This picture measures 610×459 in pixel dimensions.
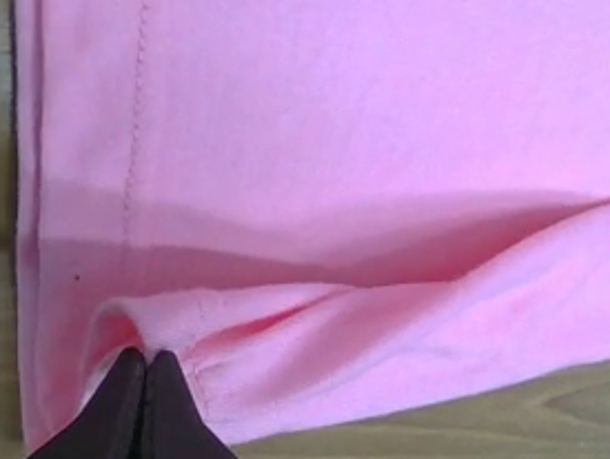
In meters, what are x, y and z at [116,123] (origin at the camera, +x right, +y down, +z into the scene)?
(-0.034, -0.019, 0.152)

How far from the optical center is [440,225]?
7.99 inches

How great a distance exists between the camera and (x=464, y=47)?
0.591 ft

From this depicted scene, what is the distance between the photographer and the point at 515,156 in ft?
0.666

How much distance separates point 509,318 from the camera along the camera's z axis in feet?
0.755

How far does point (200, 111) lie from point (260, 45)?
0.016 m

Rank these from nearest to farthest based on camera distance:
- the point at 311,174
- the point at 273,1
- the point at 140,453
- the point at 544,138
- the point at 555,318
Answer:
the point at 140,453 → the point at 273,1 → the point at 311,174 → the point at 544,138 → the point at 555,318

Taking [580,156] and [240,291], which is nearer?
[240,291]

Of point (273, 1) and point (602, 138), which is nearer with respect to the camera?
point (273, 1)

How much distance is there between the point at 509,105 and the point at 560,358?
9.5cm

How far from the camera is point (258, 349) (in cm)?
18.5

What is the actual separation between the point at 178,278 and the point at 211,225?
0.013 meters

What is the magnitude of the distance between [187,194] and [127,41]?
33 millimetres

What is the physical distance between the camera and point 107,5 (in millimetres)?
142

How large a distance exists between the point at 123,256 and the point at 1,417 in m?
0.047

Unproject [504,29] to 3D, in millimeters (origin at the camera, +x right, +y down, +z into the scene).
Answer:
(39, -40, 183)

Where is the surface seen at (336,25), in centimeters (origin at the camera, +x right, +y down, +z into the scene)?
(0.5, -3.7, 16.3)

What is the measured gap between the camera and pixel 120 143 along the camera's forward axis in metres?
0.154

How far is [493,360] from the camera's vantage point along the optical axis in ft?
0.787

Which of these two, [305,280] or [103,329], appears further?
[305,280]

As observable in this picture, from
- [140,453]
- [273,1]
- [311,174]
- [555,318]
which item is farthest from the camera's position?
[555,318]

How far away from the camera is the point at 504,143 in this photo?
199mm

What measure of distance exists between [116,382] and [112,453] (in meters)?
0.029
